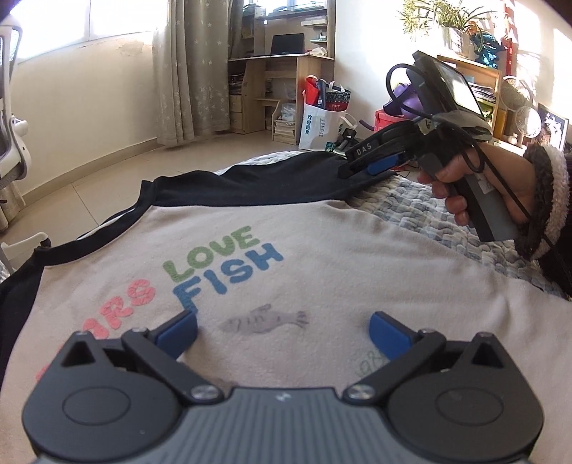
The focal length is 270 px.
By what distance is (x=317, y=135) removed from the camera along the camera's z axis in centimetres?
172.2

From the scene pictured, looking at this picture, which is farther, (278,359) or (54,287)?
(54,287)

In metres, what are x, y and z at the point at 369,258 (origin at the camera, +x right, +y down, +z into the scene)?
(0.067, 0.005, 0.198)

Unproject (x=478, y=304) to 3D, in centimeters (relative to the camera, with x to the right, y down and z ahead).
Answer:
(14.4, 3.9, 15.5)

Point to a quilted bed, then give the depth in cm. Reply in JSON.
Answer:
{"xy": [422, 207], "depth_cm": 28.4}

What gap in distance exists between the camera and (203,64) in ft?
5.525

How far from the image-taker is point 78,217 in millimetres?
1077

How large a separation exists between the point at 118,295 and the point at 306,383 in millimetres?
140

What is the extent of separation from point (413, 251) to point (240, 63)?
8.038ft

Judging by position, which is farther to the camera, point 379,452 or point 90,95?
point 90,95

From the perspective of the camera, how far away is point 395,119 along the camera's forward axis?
1365 millimetres

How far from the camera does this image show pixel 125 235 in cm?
21.6

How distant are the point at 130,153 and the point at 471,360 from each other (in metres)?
2.298

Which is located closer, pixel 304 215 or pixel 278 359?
pixel 278 359

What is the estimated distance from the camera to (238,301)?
0.163 m

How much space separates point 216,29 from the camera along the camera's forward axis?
1594 millimetres

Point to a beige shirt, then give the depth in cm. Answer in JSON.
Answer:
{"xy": [286, 257], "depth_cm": 19.7}

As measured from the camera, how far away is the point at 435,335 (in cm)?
8.2

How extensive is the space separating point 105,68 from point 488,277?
2338mm
